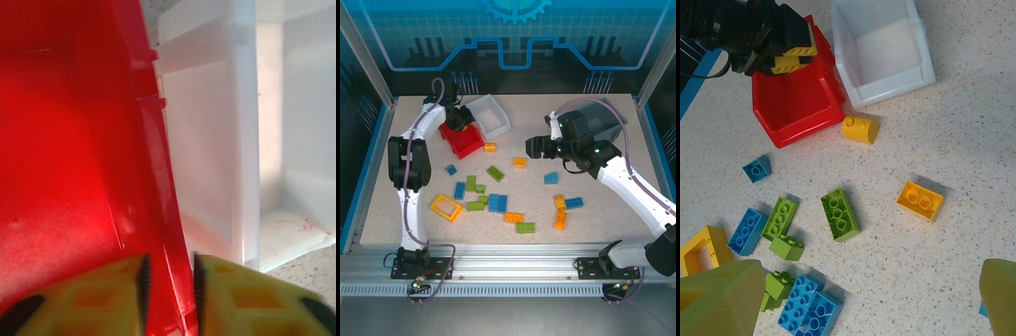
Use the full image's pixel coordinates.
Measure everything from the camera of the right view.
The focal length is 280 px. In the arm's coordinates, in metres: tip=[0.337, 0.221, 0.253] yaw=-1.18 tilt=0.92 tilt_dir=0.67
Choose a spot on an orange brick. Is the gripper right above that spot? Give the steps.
Orange brick: pixel (920, 200)
Where the gripper would land: (946, 285)
Gap right in the image ≈ -0.016 m
Gap up in the image ≈ 0.092 m
Image right, in the arm's axes = (cos(yaw), sin(yaw)) = (cos(-1.18), sin(-1.18)) = (0.381, -0.925)
Image up, in the arm's axes = (-sin(yaw), cos(yaw)) = (0.925, 0.381)
Move = gap right * image right + gap up * image up = -0.016 * (0.381, -0.925) + 0.092 * (0.925, 0.381) = (0.079, 0.050) m
Target = tip + move = (0.337, 0.221) + (0.079, 0.050) = (0.416, 0.271) m
Distance to move = sqrt(0.079^2 + 0.050^2) = 0.093 m
Lined up (within 0.02 m)? 0.093 >= 0.02, so no
